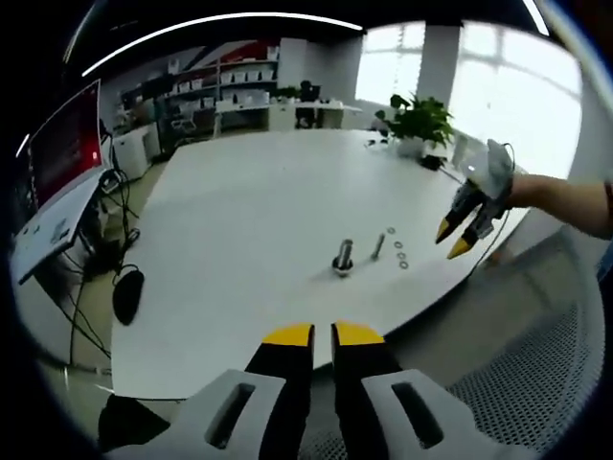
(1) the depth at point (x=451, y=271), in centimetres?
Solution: 36 cm
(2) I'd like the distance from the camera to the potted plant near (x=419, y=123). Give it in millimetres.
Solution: 806 mm
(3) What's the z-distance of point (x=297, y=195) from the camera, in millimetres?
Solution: 533 mm
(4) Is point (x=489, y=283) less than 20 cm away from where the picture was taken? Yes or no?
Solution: no
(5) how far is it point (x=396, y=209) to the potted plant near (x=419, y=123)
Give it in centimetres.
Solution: 62 cm
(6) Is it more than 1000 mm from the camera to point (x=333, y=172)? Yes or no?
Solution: no
